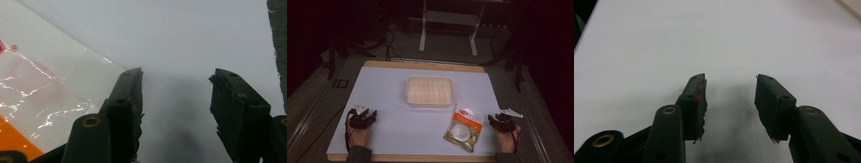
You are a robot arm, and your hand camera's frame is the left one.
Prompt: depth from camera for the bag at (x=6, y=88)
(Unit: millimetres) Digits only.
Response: 138

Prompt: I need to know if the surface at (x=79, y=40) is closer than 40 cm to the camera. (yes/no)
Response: Yes.

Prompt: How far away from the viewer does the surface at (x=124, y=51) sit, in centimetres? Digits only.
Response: 15.9

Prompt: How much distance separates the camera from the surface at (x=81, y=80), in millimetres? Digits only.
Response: 144

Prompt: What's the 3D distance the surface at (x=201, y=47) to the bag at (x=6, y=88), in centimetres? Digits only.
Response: 13.4

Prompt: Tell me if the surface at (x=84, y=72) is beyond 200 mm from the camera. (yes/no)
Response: No.

